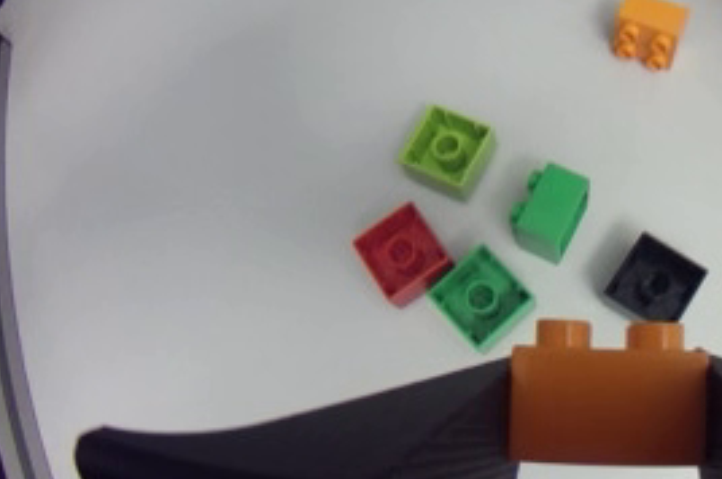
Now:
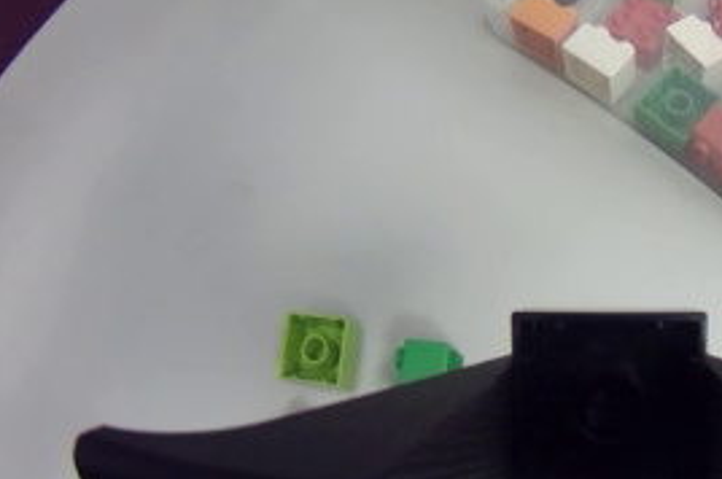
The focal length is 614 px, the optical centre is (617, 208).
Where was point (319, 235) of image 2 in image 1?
[477, 58]
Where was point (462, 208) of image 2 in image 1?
[626, 81]
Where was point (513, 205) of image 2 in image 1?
[674, 96]
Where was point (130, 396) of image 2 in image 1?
[217, 148]
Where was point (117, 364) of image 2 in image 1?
[214, 114]
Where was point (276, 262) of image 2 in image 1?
[424, 68]
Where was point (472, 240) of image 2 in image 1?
[627, 112]
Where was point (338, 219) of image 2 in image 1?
[501, 50]
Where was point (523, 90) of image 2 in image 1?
[712, 2]
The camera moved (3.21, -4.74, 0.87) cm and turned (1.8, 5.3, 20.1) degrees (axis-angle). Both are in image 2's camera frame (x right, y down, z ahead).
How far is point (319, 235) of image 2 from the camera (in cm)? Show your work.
Same point in image 1: (477, 58)
Lens distortion: too large to triangulate
Estimated depth ≈ 28.5 cm
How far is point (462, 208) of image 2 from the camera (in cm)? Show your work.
Same point in image 1: (626, 81)
Lens distortion: small
Without the rotation = (626, 81) rotated by (-1.8, -5.3, -20.1) degrees = (529, 114)
Shift in y = 114 - 208 = -94 px
Pixels from centre = 114 - 208 = -94 px
Depth = (focal length · move down - pixels from centre · move ahead) / shift = (614 · (-4.74) - (-94) · 0.87) / (-94) = (-2910.36 - (-81.78)) / (-94) = -2828.58 / (-94) = 30.1 cm
